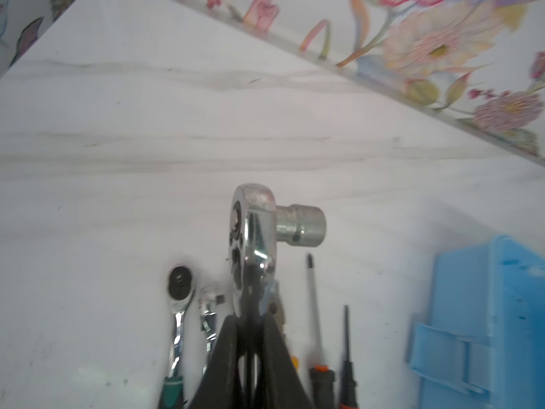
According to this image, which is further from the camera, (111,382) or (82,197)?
(82,197)

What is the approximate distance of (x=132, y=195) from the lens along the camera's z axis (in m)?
0.235

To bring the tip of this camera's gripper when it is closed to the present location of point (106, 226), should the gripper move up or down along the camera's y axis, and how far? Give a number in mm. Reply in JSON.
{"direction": "up", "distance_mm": 28}

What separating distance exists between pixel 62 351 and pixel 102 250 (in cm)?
8.2

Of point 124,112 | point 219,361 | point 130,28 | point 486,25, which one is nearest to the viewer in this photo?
point 219,361

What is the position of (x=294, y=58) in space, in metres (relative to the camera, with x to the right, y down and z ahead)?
(0.033, -0.224, 0.375)

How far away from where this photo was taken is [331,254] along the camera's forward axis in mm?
284

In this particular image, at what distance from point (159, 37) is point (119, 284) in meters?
0.314

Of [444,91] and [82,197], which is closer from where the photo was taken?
[82,197]

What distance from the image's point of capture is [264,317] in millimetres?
84

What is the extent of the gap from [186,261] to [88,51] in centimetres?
28.5

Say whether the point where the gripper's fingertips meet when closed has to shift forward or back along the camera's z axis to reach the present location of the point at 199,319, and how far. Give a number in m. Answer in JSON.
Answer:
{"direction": "forward", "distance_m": 0.126}

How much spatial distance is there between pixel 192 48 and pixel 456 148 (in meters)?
0.452

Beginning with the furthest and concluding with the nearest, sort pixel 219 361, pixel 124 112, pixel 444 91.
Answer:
pixel 444 91 > pixel 124 112 > pixel 219 361

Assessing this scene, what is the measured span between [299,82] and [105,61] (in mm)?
273

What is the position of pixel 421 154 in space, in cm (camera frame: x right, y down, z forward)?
(23.3, -7.5, 38.6)

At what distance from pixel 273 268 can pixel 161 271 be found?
182mm

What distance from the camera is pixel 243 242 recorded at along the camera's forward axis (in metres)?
0.084

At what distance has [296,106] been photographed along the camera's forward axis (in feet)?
1.125

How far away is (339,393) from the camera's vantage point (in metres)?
0.236

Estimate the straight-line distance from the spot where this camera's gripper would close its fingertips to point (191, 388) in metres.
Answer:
0.163

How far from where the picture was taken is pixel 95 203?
0.726 ft

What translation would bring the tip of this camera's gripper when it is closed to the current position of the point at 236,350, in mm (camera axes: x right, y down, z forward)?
(-2, -3, -18)

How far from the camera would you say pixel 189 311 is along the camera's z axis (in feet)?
0.724

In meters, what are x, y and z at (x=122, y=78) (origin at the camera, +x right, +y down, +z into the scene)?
(-0.194, -0.152, 0.273)

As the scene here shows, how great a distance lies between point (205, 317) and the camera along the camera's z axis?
20.5 centimetres

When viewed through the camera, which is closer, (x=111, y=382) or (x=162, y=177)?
(x=111, y=382)
